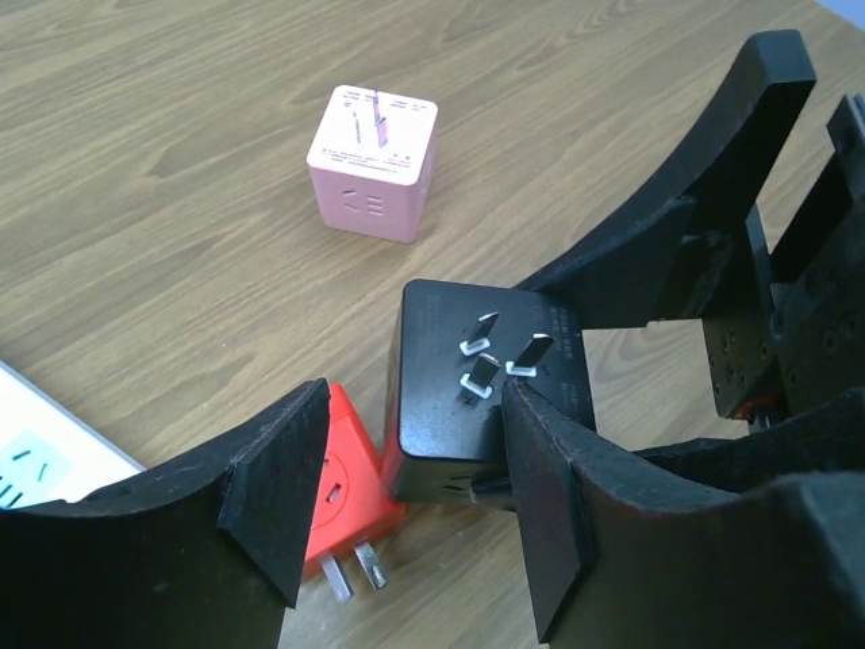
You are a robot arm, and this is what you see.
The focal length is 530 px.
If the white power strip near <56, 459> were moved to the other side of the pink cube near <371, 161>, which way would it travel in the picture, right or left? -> right
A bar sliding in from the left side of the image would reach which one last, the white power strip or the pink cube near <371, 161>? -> the pink cube
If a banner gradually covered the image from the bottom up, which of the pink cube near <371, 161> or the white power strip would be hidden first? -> the white power strip
